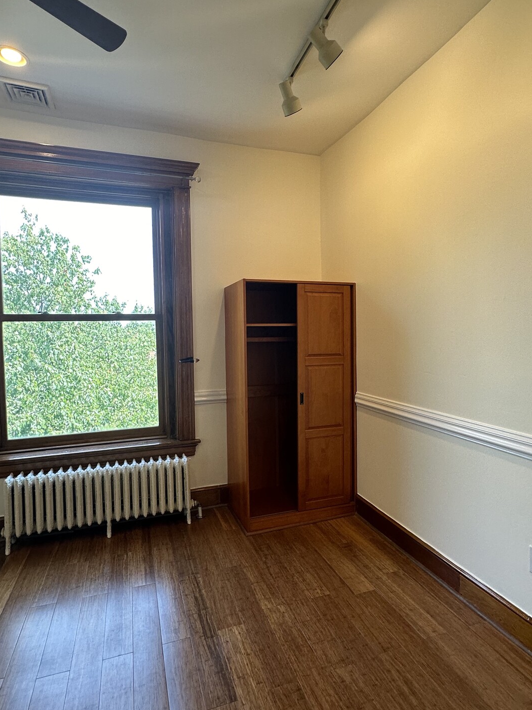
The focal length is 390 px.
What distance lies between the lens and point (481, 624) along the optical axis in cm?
177

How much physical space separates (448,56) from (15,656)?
11.2 feet

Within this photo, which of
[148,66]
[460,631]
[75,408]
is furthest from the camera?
[75,408]

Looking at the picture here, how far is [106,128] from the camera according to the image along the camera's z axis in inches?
106

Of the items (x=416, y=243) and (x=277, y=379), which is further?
(x=277, y=379)

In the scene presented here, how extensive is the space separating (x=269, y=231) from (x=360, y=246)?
2.54 ft

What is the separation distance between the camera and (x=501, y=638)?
1685mm

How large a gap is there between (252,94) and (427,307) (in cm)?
165

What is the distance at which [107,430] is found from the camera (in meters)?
2.86

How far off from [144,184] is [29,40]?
976 millimetres

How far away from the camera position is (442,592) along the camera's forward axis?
6.52 ft

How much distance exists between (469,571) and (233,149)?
3121 millimetres

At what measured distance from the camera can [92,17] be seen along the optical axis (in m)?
1.45

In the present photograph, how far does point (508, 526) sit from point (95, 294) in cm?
281

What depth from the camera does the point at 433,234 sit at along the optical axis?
206cm

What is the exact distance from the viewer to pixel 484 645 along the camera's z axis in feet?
5.39

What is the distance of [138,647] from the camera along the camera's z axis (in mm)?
1690

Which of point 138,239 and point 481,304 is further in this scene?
point 138,239

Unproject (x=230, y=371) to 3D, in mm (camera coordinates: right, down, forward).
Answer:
(-269, 116, 2921)

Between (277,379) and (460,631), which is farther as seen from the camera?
(277,379)

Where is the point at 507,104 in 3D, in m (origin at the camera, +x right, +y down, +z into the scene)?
(1.03, -1.07, 1.63)

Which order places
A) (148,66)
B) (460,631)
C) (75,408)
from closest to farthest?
(460,631)
(148,66)
(75,408)

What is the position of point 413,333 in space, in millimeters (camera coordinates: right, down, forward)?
(860, -129, 2242)
